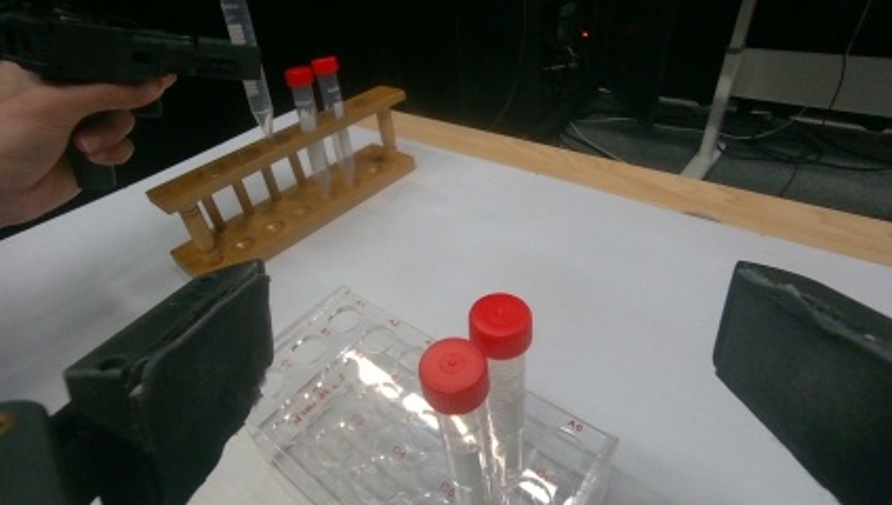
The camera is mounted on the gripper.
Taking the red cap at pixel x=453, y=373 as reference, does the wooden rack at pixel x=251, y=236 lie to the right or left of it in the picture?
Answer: left
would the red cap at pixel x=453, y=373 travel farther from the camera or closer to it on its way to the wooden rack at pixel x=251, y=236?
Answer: farther
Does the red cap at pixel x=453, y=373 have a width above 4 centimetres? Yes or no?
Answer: no
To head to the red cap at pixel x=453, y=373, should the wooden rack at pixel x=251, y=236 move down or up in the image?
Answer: down
